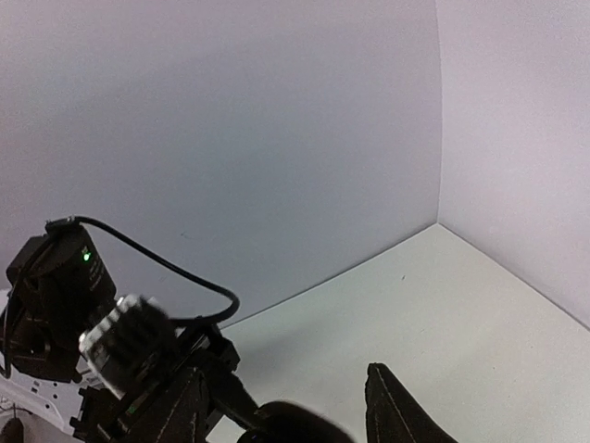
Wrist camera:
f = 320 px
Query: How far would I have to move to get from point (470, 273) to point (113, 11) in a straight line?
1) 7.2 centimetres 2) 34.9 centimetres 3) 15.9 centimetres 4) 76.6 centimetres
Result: 4)
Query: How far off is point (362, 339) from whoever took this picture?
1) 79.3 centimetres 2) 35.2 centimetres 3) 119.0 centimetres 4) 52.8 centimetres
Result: 4)
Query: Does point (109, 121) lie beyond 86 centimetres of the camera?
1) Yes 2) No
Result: 2)
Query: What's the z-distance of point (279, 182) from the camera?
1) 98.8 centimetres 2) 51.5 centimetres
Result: 2)
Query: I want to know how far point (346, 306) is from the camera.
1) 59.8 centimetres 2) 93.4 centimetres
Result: 1)
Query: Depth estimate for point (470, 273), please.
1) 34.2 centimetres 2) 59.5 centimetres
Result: 2)
